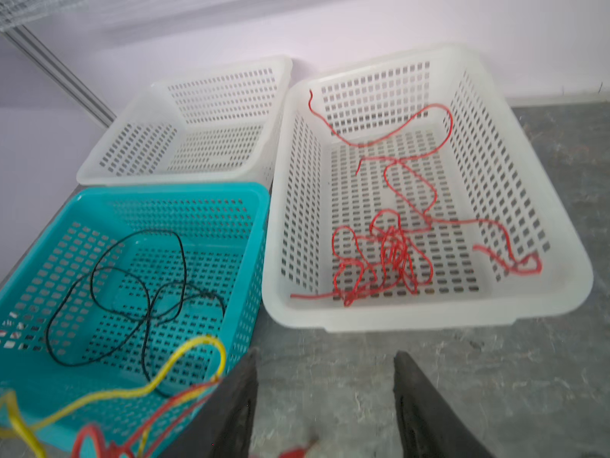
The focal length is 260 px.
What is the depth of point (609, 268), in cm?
27.3
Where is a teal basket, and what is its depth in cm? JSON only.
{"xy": [217, 215], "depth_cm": 36.1}
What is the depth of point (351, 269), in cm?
33.4
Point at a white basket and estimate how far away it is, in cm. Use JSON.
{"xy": [487, 175], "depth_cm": 29.7}
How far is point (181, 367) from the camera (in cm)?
32.8
